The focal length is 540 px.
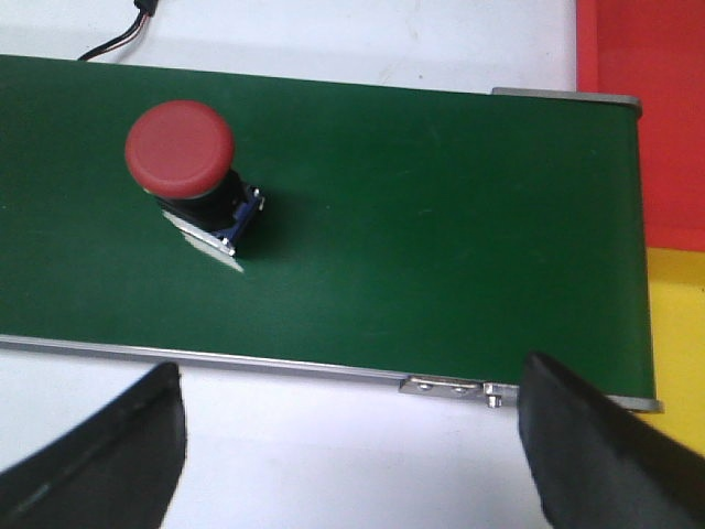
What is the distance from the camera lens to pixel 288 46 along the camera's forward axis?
38.1 centimetres

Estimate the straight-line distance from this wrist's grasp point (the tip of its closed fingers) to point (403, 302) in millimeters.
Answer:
141

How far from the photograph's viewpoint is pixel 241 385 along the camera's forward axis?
1.030ft

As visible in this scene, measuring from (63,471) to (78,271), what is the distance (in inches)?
8.31

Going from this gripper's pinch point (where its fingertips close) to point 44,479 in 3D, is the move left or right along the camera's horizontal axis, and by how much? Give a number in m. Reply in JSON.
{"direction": "left", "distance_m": 0.042}

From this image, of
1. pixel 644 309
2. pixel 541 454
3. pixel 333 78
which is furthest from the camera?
pixel 333 78

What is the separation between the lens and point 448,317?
0.831 feet

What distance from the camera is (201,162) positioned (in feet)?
0.608

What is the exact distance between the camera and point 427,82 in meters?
0.371

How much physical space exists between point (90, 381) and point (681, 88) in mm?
420

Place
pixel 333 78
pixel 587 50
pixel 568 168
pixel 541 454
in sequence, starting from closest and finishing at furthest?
pixel 541 454
pixel 568 168
pixel 587 50
pixel 333 78

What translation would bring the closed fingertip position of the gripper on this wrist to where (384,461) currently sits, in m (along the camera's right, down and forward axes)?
(0.015, 0.083, 0.181)

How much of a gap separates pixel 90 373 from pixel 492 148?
0.260 meters

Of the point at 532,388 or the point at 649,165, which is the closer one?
the point at 532,388

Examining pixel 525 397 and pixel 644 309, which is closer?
pixel 525 397

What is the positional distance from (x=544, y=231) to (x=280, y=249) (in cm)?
13.0

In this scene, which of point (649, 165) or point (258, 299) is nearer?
point (258, 299)

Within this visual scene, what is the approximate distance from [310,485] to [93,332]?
0.139 metres

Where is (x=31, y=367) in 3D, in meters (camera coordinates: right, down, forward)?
(-0.189, 0.067, 0.317)

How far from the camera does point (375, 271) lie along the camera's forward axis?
0.856 feet

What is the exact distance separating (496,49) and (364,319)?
0.234 metres

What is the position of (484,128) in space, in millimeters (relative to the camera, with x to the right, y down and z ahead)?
(67, -65, 283)

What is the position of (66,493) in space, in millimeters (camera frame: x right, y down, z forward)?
(-37, 31, 70)

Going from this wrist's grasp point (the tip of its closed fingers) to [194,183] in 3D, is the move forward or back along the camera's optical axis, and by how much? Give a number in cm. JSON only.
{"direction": "forward", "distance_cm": 6.7}

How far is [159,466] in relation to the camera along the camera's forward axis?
9.9 cm

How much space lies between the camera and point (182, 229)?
256mm

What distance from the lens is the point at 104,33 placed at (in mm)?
384
